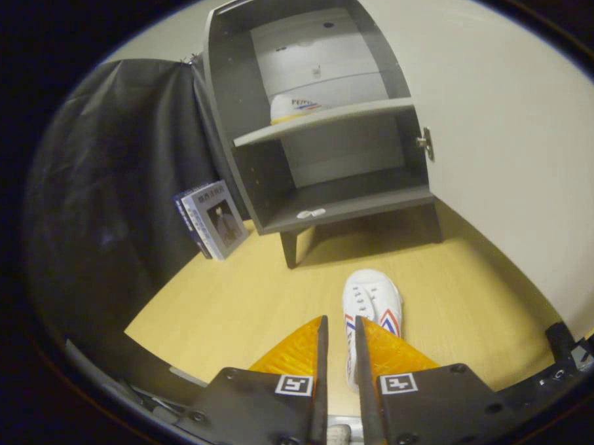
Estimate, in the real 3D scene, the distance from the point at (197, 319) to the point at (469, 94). 642 millimeters
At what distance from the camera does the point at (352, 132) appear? 571 millimeters
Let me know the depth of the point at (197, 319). 411 millimeters
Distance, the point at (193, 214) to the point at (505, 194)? 699 millimeters
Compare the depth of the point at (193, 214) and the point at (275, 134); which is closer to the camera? The point at (275, 134)
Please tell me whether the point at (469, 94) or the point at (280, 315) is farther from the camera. The point at (280, 315)
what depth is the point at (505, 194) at 131 millimeters
